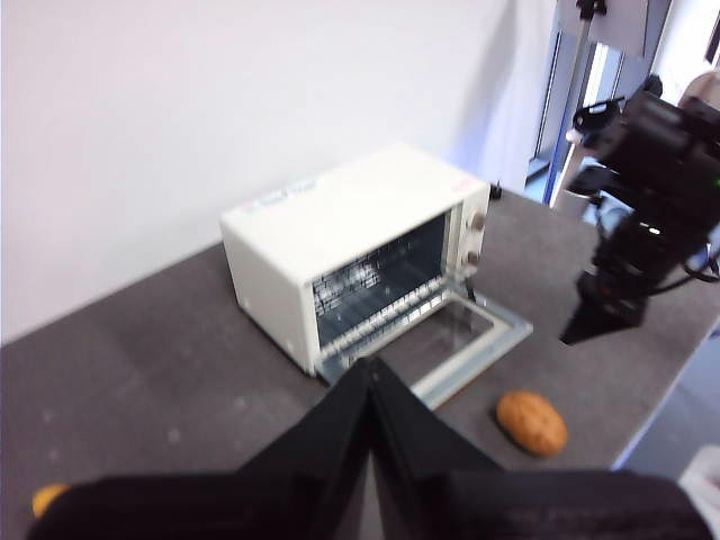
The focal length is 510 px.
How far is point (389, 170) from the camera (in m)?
0.788
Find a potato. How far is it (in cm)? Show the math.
Pixel: (536, 426)
Edges: (514, 440), (550, 404)
Span in pixels = √((550 − 514)² + (440 − 404)²) = 51 px
Actual span ≈ 6.3 cm
Distance from the camera = focal length × actual span ÷ span in pixels = 510 × 6.3 ÷ 51 = 63.0 cm
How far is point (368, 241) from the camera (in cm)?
65.3
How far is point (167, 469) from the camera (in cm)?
64.2
